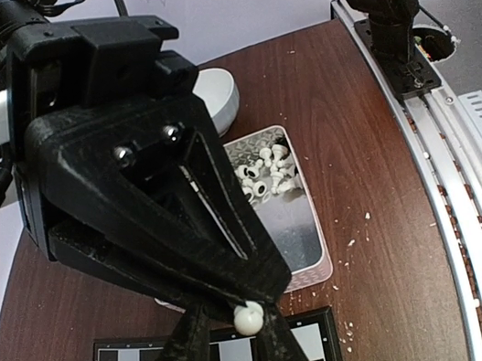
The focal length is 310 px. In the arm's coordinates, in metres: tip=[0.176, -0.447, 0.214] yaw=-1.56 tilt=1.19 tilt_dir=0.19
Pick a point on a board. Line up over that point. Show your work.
Board: pixel (316, 330)
Where the gripper would land: (232, 315)
Offset right in the image ≈ -0.002 m
Offset up in the image ≈ 0.019 m, after correcting for the viewing angle (in raw pixels, the point is below the landing spot)
Image right, in the arm's axes = (cos(yaw), sin(yaw)) = (cos(-1.56), sin(-1.56)) = (0.011, -1.000)
Image up, in the arm's axes = (-sin(yaw), cos(yaw)) = (1.000, 0.011)
Move = offset right · image right + offset up · image up = -0.002 · (0.011, -1.000) + 0.019 · (1.000, 0.011) = (0.019, 0.002) m
Target = tip + move = (0.176, -0.447) + (0.019, 0.002) = (0.195, -0.445) m
Length of the move = √(0.019² + 0.002²) = 0.019 m
Lined up before moving (within 0.02 m)? 0.019 < 0.02, so yes
